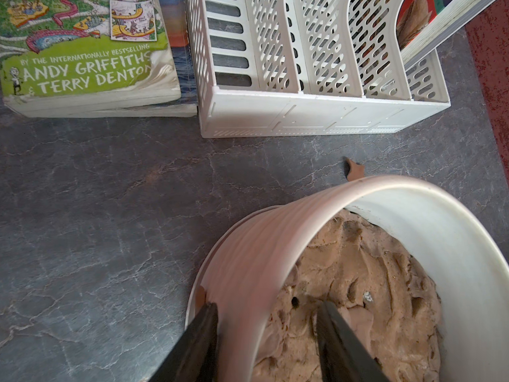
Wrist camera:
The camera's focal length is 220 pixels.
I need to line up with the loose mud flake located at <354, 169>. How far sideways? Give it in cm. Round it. right 13
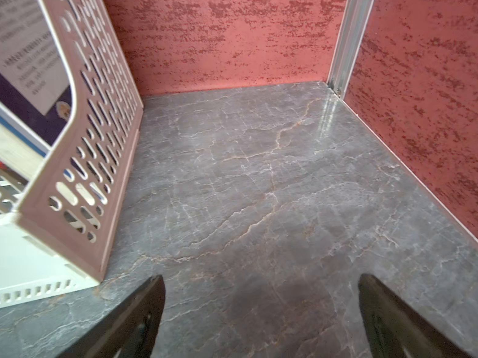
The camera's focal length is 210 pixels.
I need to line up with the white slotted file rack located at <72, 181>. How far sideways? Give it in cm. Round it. left 14
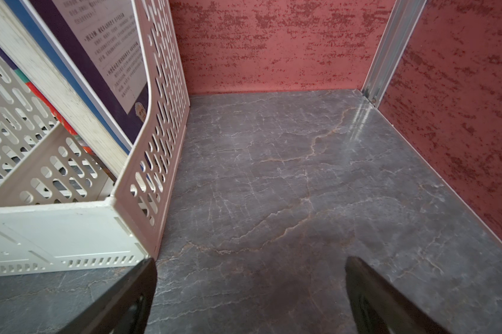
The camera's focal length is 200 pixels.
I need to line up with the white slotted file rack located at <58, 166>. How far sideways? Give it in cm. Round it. left 19
